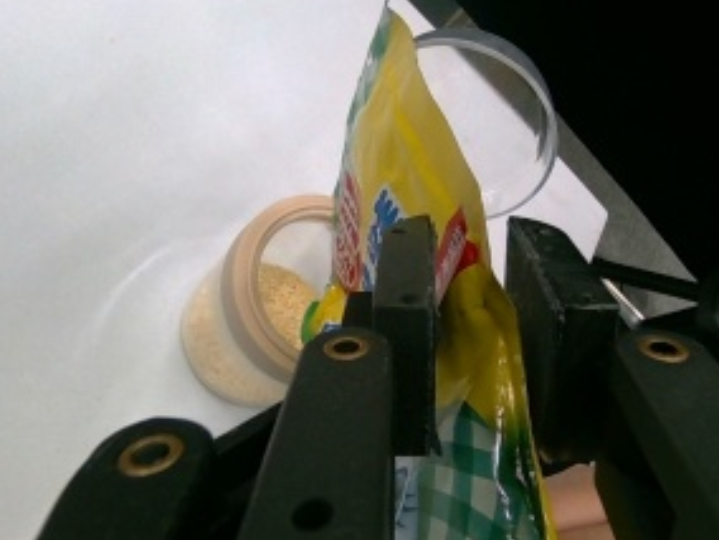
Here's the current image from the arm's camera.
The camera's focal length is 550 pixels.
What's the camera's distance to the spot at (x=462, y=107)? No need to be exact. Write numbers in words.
Eight inches

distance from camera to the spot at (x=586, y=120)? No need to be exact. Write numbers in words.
Fifty-two inches

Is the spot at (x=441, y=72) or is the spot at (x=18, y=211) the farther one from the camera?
The spot at (x=18, y=211)

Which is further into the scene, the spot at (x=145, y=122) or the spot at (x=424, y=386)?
The spot at (x=145, y=122)

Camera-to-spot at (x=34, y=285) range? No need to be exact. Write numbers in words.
Ten inches

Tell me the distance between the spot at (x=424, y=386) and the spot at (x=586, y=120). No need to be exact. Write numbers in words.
Fifty-five inches

